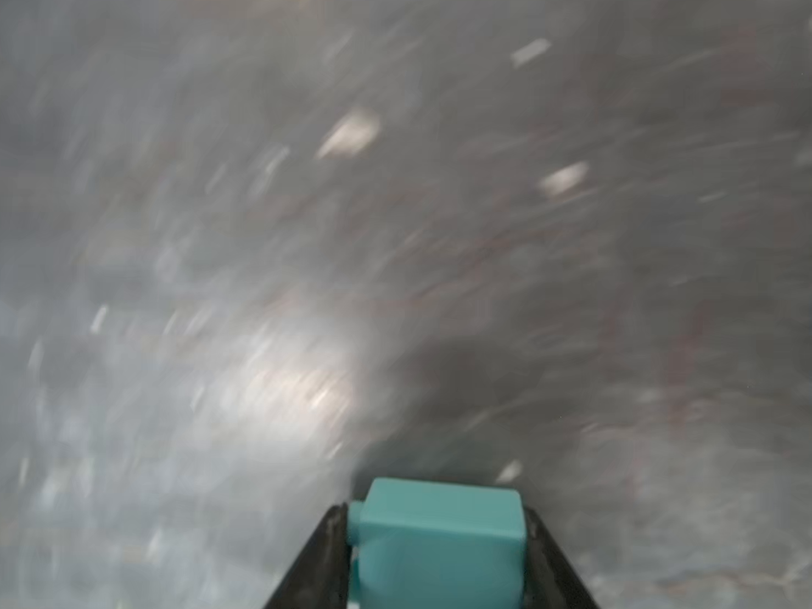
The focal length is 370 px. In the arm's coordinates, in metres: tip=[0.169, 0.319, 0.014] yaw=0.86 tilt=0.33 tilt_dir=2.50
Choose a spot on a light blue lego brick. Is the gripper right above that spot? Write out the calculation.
Light blue lego brick: pixel (439, 560)
Spot straight below the gripper: (440, 524)
Gap right in the image ≈ 0.000 m
Gap up in the image ≈ 0.003 m
Image right, in the arm's axes = (cos(yaw), sin(yaw)) = (cos(0.86), sin(0.86)) = (0.652, 0.758)
Image up, in the arm's axes = (-sin(yaw), cos(yaw)) = (-0.758, 0.652)
Move = gap right · image right + gap up · image up = 0.000 · (0.652, 0.758) + 0.003 · (-0.758, 0.652) = (-0.002, 0.002) m
New position = tip + move = (0.169, 0.319) + (-0.002, 0.002) = (0.167, 0.321) m
Length of the move = √((-0.002)² + 0.002²) = 0.003 m
Lined up (within 0.02 m)? 0.003 < 0.02, so yes
